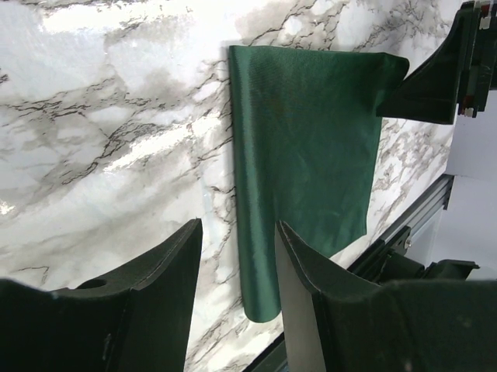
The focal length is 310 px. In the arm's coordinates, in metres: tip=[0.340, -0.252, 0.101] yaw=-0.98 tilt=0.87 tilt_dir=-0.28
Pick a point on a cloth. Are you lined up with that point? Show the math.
Cloth: at (307, 127)
Going straight down, the gripper lands at: (159, 185)
Offset right in the picture ≈ 0.151 m
Offset up in the picture ≈ 0.024 m
Picture right, in the arm's axes = (cos(yaw), sin(yaw)) = (cos(-0.98), sin(-0.98)) = (0.557, -0.830)
Picture up, in the arm's axes = (-sin(yaw), cos(yaw)) = (0.830, 0.557)
Move = offset right * picture right + offset up * picture up = 0.151 * (0.557, -0.830) + 0.024 * (0.830, 0.557) = (0.104, -0.112) m
Goal = tip + move = (0.340, -0.252) + (0.104, -0.112) = (0.444, -0.364) m
Distance to move = sqrt(0.104^2 + (-0.112)^2) = 0.153 m
Lined up (within 0.02 m)? 0.153 >= 0.02, so no
